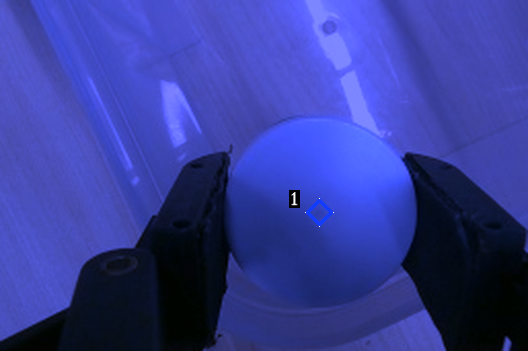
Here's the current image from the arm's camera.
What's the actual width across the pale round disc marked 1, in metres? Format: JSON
{"result_m": 0.037}
